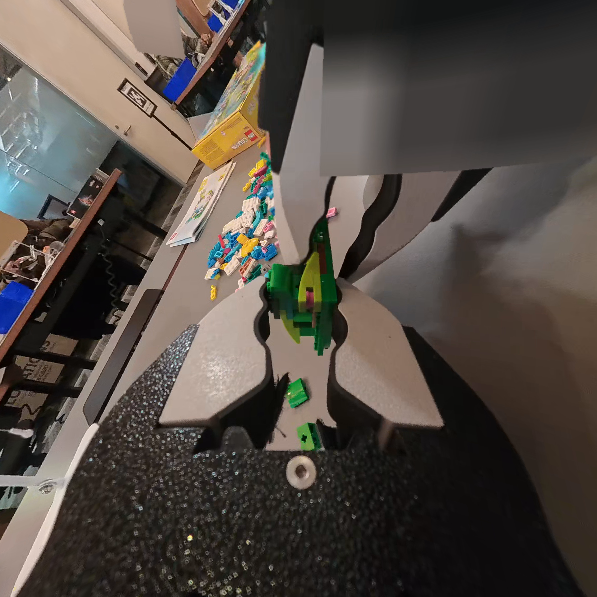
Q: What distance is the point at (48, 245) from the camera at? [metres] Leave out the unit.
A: 1.456
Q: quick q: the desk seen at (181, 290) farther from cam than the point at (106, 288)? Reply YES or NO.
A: NO
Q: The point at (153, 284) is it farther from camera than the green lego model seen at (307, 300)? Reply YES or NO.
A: YES
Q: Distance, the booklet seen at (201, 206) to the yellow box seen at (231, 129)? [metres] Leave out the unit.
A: 0.159
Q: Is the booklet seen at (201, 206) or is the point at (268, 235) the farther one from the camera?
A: booklet seen at (201, 206)
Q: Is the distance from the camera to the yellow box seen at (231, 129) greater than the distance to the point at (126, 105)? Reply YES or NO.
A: NO
